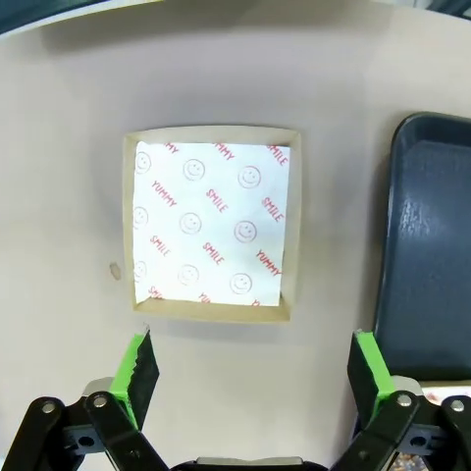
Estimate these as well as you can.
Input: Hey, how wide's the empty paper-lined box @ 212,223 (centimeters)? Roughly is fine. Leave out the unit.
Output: 14
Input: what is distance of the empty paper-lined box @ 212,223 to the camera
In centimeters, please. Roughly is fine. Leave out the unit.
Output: 29
